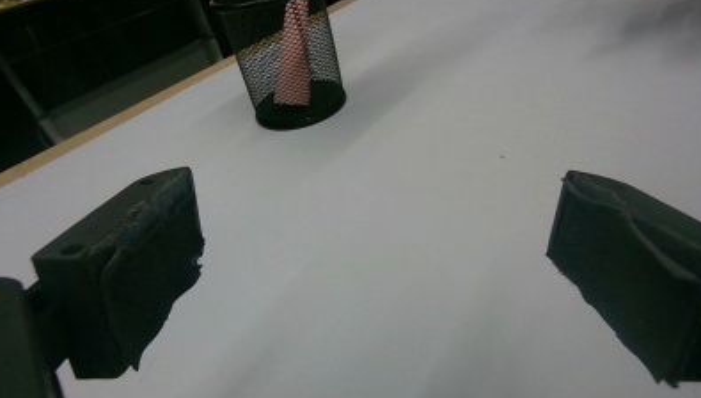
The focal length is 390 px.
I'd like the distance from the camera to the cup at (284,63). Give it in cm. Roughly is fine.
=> 29
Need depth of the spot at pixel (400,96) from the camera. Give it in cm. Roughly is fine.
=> 33
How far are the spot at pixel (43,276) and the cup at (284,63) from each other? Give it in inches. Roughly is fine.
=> 10
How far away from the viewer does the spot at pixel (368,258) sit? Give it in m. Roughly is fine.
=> 0.20
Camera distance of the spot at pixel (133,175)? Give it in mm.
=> 314
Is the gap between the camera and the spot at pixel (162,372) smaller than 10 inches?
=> yes
